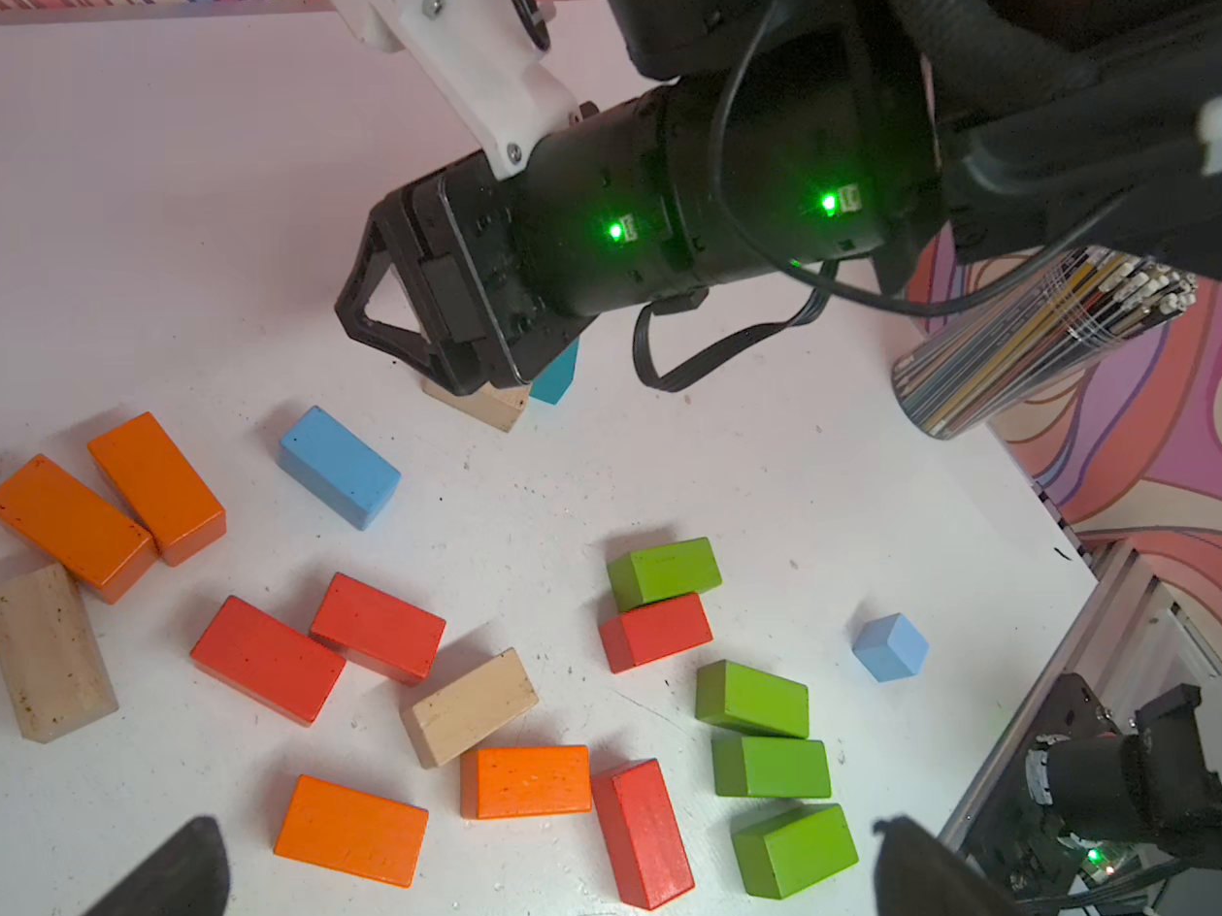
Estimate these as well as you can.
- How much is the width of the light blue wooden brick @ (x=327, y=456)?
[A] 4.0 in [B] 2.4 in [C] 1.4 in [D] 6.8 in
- [C]
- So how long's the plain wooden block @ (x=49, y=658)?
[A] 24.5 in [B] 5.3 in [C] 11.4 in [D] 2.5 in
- [D]
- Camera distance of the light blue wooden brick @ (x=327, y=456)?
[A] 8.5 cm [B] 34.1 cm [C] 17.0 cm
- [B]
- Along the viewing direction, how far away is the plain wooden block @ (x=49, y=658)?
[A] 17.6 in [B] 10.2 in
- [B]
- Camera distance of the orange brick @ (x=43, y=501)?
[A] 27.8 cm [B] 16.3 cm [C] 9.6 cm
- [A]
